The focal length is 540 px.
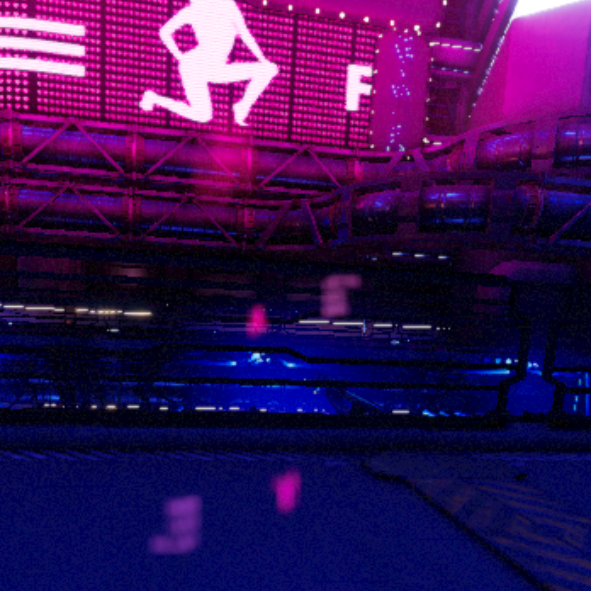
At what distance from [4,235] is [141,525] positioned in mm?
26198

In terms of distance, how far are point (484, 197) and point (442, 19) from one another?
1429cm

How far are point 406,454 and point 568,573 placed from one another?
1821 mm

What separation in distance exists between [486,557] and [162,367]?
1498 centimetres

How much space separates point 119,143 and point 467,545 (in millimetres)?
24967

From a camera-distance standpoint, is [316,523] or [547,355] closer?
[316,523]

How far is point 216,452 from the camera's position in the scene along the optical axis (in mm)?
3775

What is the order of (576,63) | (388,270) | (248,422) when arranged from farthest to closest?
(576,63), (388,270), (248,422)

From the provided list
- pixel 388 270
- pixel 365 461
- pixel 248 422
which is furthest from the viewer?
pixel 388 270

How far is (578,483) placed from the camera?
359 cm

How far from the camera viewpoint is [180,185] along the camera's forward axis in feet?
86.4

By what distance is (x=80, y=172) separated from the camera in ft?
79.2

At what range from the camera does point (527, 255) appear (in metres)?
26.8

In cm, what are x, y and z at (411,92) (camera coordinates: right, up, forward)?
(557, 947, 2910)

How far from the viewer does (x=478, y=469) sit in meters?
3.66

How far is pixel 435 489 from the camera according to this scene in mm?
3156

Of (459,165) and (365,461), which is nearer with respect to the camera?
(365,461)

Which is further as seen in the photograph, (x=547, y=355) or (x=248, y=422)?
(x=547, y=355)

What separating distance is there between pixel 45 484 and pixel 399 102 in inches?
1129

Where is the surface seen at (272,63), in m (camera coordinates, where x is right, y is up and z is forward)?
(-1.16, 10.34, 27.58)

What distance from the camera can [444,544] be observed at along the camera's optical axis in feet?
7.97

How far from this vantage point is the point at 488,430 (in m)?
4.47

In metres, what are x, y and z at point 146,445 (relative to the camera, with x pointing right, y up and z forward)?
(-1.08, -1.10, 3.75)
